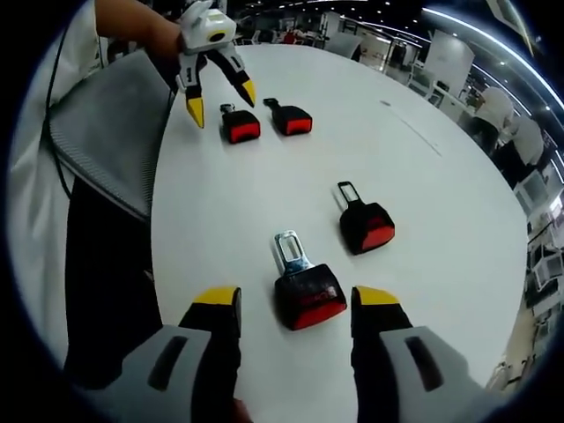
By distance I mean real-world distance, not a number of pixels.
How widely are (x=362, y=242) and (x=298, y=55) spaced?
1049 millimetres

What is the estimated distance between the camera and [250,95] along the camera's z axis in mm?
252

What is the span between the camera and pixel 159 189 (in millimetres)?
207

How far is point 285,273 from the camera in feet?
0.528

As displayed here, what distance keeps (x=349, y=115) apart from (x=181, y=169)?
0.374 meters

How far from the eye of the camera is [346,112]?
38.9cm

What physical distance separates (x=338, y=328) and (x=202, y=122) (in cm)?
31.1

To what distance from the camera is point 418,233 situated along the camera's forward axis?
0.209 meters

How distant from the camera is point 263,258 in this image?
0.173 m

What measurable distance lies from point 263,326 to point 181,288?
0.269ft

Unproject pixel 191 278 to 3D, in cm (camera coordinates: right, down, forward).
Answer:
(-8.9, 6.5, 15.1)

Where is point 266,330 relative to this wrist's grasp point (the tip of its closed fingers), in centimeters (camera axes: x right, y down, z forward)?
(-2.1, 4.1, 0.8)

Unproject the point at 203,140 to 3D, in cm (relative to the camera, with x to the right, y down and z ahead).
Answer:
(-14.0, -11.5, 27.5)

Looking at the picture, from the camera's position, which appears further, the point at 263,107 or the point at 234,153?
the point at 263,107

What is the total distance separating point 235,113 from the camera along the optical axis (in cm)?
27.3

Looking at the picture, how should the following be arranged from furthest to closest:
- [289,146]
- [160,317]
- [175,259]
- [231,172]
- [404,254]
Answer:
[289,146]
[231,172]
[404,254]
[175,259]
[160,317]

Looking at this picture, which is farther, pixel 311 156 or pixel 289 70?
pixel 289 70

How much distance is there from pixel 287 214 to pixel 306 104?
31.3 centimetres

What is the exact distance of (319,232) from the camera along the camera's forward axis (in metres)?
0.197

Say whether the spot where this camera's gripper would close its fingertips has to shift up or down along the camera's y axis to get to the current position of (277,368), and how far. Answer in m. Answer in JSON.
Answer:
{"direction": "down", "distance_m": 0.070}

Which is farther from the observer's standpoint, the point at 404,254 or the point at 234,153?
the point at 234,153

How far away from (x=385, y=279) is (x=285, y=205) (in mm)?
139

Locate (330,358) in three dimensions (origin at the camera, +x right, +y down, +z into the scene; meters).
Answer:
(0.038, 0.129, 0.121)

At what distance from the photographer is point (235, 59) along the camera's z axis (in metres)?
0.213

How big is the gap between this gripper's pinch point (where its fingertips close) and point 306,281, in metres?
0.018

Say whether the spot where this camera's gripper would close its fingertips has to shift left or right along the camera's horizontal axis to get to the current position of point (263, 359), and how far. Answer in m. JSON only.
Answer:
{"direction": "left", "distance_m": 0.023}

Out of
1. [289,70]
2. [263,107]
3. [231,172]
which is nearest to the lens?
[231,172]
